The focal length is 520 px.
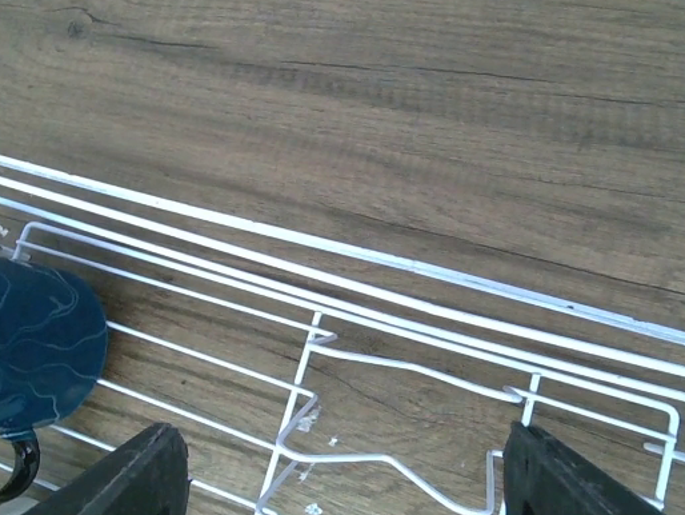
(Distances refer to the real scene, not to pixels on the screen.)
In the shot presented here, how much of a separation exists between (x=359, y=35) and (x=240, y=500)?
0.278 m

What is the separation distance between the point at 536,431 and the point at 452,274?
7.67 inches

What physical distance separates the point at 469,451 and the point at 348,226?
136mm

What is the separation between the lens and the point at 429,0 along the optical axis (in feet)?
1.052

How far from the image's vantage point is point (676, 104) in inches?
11.25

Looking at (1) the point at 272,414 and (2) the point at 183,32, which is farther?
(2) the point at 183,32

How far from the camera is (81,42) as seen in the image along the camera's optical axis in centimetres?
35.1

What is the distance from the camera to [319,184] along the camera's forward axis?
305 millimetres

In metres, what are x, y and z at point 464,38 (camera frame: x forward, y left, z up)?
(0.312, -0.073, 0.131)

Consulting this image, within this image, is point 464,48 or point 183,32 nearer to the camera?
point 464,48

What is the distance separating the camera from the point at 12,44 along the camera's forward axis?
1.176ft

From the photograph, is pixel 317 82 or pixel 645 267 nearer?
pixel 645 267

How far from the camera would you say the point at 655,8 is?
299 millimetres

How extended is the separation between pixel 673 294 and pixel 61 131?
374 mm

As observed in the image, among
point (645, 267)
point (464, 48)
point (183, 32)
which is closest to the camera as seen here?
point (645, 267)

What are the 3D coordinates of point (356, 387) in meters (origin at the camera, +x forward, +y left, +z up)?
(0.277, -0.007, -0.070)

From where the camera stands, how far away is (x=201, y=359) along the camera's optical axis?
292mm

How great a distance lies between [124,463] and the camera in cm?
7.7

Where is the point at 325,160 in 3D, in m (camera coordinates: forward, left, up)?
(0.308, 0.010, 0.057)

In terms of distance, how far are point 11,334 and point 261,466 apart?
13.8 cm

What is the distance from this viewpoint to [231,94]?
32.6 centimetres

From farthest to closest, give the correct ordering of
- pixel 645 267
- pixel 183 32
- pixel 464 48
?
pixel 183 32 > pixel 464 48 > pixel 645 267

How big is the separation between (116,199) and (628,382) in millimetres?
307
